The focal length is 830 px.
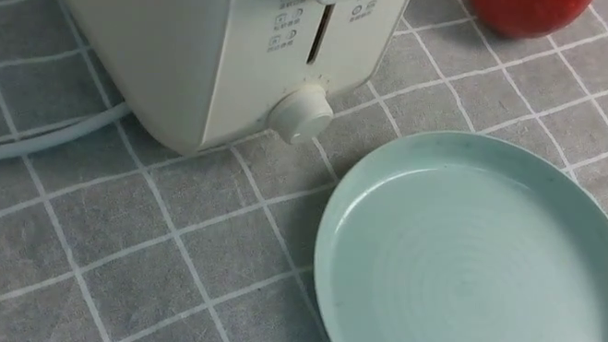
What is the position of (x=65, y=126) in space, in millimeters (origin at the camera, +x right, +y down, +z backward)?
(-117, -21, -414)

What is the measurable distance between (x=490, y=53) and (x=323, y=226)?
18.7 centimetres

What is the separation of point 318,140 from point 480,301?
0.123m

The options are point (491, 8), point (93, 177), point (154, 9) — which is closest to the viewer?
point (154, 9)

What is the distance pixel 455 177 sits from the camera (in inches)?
17.73

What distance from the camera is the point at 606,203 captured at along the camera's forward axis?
48.7cm

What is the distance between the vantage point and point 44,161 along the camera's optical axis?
1.332 feet

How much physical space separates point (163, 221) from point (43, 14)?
0.417 ft

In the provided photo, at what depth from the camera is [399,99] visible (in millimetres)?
485

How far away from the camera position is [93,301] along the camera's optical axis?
14.92 inches

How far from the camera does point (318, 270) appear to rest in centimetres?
38.8

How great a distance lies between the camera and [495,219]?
443 millimetres

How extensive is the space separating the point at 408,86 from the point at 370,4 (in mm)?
143

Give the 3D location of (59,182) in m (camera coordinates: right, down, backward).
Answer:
(-0.117, 0.006, -0.403)

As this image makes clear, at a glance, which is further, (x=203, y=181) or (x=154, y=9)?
(x=203, y=181)

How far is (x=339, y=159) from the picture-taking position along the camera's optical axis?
1.489 feet

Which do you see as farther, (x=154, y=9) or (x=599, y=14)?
(x=599, y=14)

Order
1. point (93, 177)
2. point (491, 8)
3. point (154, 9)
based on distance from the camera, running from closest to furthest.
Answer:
point (154, 9)
point (93, 177)
point (491, 8)

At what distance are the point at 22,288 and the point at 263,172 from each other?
0.444ft

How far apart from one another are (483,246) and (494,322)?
4.2 centimetres

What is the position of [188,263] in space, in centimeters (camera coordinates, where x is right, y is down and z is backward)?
(-5.6, 4.5, -40.3)

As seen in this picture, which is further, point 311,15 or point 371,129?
point 371,129

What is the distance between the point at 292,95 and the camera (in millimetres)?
389
